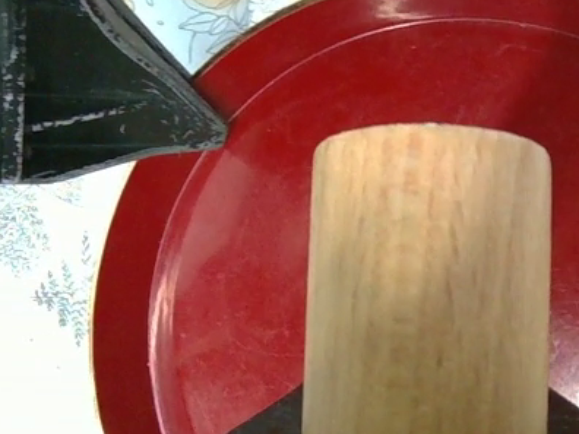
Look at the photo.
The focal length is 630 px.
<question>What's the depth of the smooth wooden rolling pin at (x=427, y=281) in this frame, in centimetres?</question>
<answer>7.4 centimeters</answer>
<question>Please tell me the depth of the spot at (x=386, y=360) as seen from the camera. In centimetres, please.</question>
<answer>7.5 centimeters</answer>
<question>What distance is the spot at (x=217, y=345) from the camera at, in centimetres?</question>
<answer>29.2 centimeters</answer>
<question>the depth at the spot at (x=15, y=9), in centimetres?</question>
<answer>18.3 centimeters</answer>
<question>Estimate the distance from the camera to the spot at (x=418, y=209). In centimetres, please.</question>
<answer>7.5 centimeters</answer>
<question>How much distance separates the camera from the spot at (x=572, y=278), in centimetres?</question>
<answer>20.7 centimeters</answer>
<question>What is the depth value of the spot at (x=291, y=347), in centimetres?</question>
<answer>27.1 centimeters</answer>
